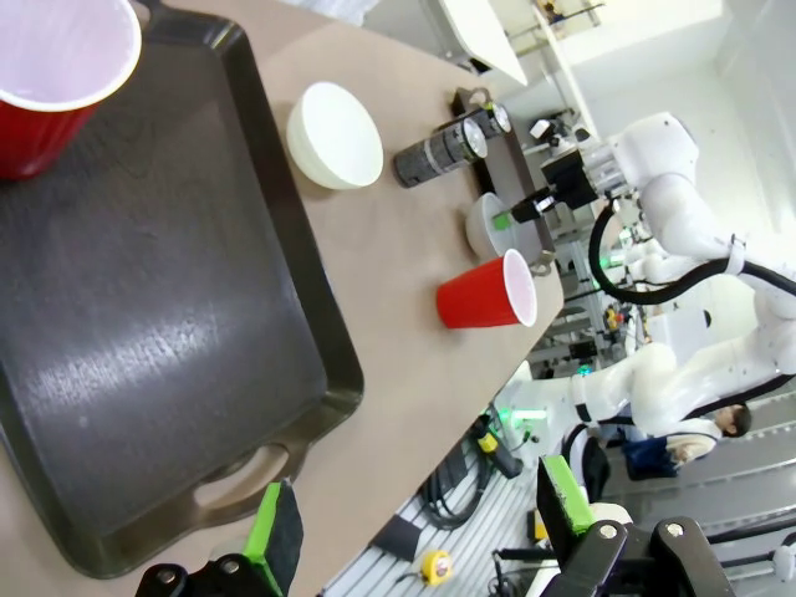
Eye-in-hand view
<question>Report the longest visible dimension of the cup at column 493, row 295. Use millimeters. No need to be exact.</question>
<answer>~127 millimetres.</answer>
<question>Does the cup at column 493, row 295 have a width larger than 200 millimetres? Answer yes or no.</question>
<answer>No.</answer>
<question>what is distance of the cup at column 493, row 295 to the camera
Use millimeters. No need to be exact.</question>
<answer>~520 millimetres.</answer>
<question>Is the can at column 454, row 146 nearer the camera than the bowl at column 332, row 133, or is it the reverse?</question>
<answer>The bowl.</answer>
